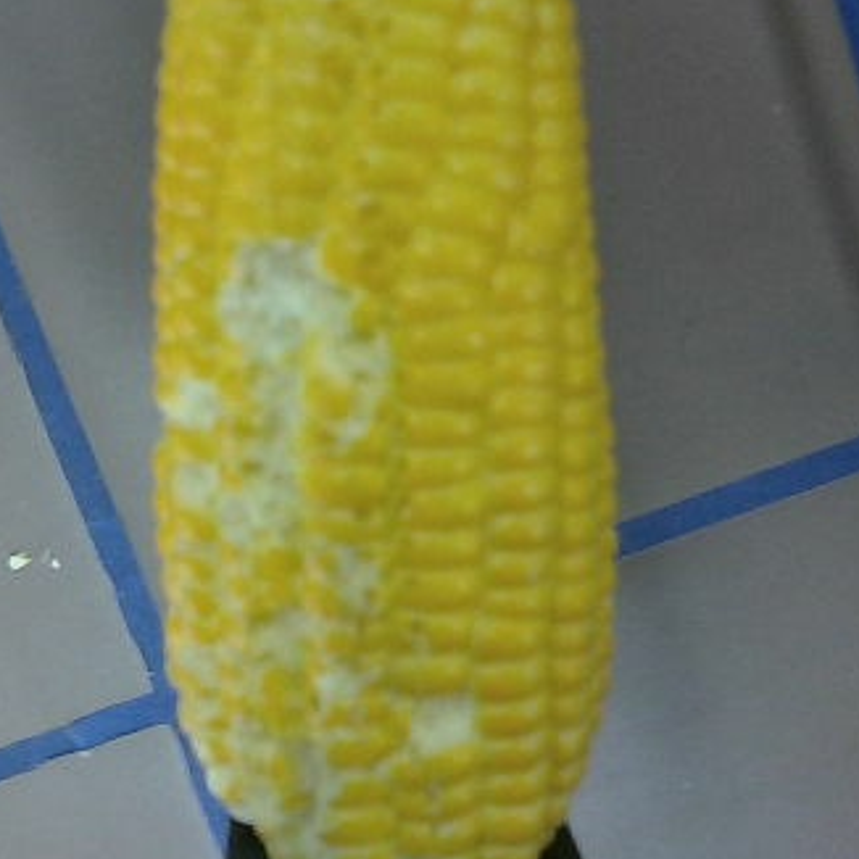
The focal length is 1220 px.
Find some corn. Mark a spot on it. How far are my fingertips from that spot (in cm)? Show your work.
Where the fingertips would meet: at (386, 838), depth ≈ 16.0 cm
Corn: at (386, 449), depth ≈ 11.6 cm
Forward = object depth − fingertip depth = 11.6 − 16.0 = -4.4 cm
Right of the fingertips ≈ -0.3 cm
Down from the fingertips ≈ -5.3 cm
Straight-line distance = √(forward² + right² + down²) = √((-4.4)² + (-0.3)² + (-5.3)²) = 6.9 cm
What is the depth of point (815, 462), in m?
0.347
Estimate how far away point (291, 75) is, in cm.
11.3
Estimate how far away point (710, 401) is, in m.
0.344
